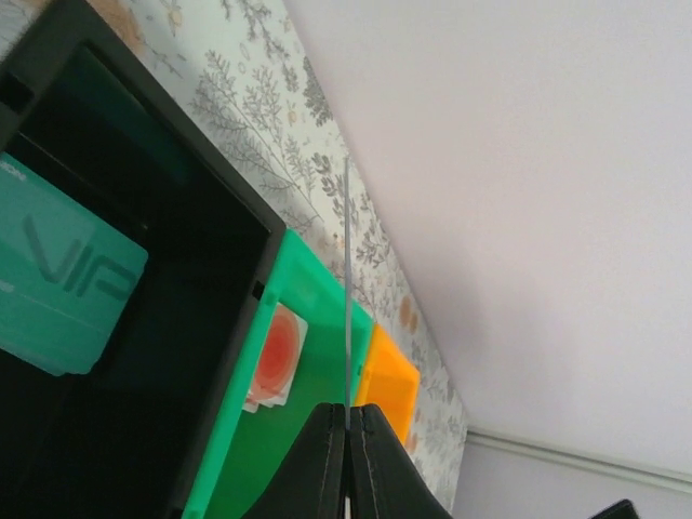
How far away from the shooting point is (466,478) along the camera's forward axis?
97.6 centimetres

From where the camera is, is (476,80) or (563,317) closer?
(476,80)

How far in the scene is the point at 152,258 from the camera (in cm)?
22.3

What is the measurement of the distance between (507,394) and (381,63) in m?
0.635

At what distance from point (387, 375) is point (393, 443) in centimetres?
32.3

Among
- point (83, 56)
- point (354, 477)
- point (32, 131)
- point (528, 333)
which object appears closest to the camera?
point (354, 477)

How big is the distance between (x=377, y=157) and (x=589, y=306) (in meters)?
0.293

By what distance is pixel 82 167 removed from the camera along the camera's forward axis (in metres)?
0.194

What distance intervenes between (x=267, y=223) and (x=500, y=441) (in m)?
0.944

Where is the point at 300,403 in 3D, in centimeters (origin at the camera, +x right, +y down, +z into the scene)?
(-2.9, 9.0, 29.1)

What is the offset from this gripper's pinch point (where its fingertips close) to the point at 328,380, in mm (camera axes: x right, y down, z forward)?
(-12, 41, 198)

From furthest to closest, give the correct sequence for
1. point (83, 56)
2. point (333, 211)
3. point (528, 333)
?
point (528, 333)
point (333, 211)
point (83, 56)

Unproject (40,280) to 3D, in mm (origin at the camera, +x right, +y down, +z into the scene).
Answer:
(-116, 8, 175)

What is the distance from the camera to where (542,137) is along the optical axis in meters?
0.363

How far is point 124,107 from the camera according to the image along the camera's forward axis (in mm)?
148

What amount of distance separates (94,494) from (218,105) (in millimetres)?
212

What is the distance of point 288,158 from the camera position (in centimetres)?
34.8

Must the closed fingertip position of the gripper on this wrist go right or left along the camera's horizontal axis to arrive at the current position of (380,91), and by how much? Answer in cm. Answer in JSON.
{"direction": "right", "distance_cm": 2.7}

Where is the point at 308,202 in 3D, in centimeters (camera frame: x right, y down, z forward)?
(-3.0, -4.6, 37.6)

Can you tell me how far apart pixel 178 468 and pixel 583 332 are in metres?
0.528

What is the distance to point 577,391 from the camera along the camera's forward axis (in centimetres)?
70.3

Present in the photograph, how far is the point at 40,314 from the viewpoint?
0.176 metres

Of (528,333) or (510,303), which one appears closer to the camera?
(510,303)

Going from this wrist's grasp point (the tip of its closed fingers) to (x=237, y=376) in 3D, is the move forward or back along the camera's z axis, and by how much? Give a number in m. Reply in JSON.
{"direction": "forward", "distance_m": 0.093}

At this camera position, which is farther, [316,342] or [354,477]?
[316,342]

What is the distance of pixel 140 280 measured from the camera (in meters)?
0.219

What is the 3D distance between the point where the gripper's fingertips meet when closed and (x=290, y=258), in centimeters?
12.9
